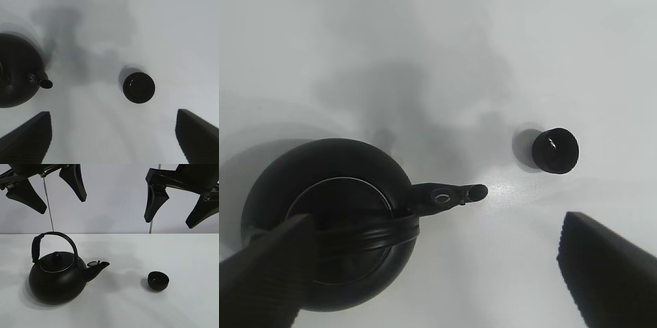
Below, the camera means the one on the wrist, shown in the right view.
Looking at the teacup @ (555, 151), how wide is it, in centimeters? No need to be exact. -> 4cm.
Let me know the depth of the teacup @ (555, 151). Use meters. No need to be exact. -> 0.41m.
